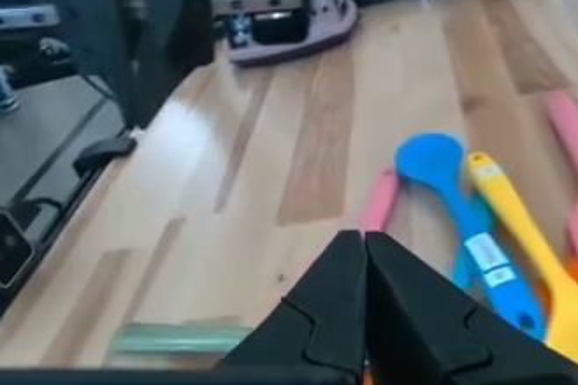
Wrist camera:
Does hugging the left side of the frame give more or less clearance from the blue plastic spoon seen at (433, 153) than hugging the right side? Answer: More
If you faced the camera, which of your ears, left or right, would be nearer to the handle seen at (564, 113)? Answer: Left
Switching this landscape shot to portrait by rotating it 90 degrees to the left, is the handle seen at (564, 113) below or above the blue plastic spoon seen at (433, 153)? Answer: Above
